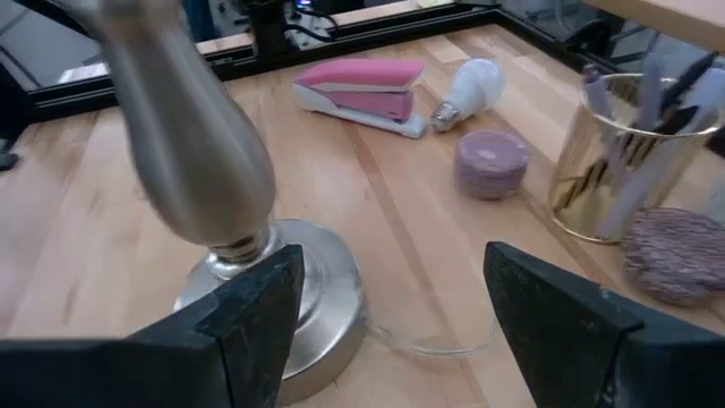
Input: As seen from the camera, a string stretched from the gripper to the lightbulb would run in which direction, right or left?
Output: Right.
Input: Suppose a robot drags the purple cap located at [491, 159] a little to the left. Relative to the image, is that away from the centre or toward the centre?
Output: Toward the centre.
